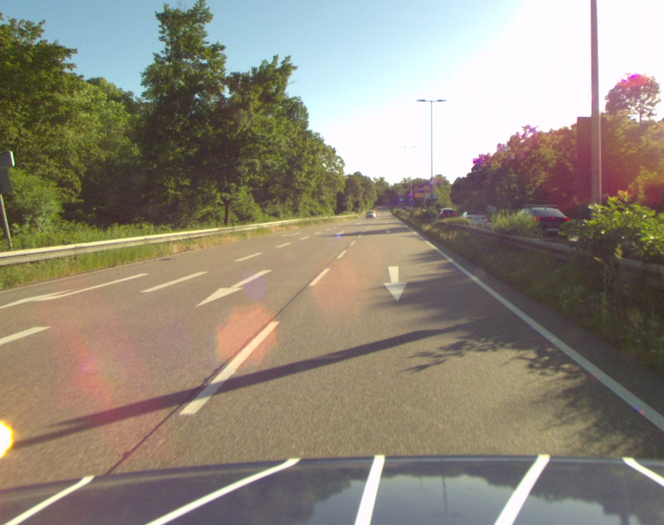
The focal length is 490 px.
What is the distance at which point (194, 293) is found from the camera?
10.6 metres

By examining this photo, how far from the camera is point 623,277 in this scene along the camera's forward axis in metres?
5.95

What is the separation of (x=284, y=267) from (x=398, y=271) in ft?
12.6

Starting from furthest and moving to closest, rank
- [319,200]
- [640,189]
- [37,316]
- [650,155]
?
[319,200]
[650,155]
[640,189]
[37,316]

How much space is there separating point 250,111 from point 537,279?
21344 mm

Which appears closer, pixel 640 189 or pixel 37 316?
pixel 37 316

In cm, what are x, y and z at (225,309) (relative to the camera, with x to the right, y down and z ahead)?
(-182, 78, 897)

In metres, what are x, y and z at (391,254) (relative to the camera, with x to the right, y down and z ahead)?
(2.24, -0.33, 17.34)

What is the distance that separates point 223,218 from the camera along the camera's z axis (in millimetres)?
34674

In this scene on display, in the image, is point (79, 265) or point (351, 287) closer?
point (351, 287)

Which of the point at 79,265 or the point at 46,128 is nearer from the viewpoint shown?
the point at 79,265

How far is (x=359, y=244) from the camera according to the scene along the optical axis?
2317 centimetres

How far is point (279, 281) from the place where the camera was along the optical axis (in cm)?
1202

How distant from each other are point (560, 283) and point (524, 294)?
2.16ft

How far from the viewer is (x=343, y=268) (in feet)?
45.8

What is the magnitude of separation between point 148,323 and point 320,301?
2.90 meters

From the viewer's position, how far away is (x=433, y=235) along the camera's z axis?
2483cm

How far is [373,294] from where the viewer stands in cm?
947

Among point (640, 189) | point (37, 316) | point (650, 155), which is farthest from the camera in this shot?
point (650, 155)

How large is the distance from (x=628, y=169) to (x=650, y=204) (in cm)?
1013

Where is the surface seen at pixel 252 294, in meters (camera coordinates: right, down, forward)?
(-1.56, 0.60, 10.31)

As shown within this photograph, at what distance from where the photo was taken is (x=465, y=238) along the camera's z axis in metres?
18.3

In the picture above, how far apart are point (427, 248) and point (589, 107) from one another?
448 inches
